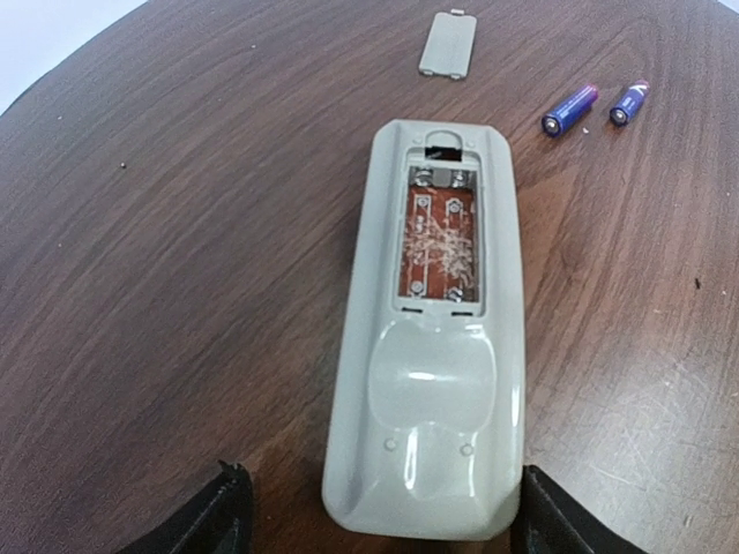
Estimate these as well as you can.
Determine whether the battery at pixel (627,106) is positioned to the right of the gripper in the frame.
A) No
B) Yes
B
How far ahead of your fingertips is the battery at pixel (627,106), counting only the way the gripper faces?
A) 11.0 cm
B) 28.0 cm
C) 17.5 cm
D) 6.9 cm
A
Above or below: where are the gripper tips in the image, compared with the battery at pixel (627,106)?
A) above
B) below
B
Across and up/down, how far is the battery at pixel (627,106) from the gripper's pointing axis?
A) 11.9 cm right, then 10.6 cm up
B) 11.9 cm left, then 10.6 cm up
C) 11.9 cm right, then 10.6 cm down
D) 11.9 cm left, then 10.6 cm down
A
